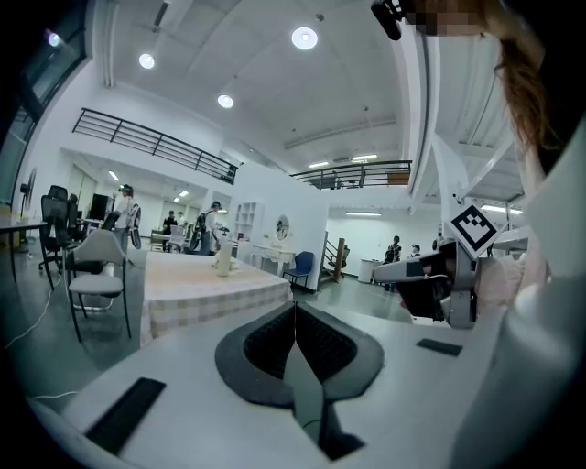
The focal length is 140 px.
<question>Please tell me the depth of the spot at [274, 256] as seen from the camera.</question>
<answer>108.0 in</answer>
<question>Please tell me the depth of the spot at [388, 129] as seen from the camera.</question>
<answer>171.0 in</answer>
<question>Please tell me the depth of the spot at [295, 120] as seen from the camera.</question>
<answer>201.2 in</answer>
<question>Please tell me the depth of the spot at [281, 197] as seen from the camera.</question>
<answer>137.0 in</answer>
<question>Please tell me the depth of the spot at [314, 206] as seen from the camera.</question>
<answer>114.6 in</answer>
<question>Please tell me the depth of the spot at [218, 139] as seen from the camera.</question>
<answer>178.6 in</answer>
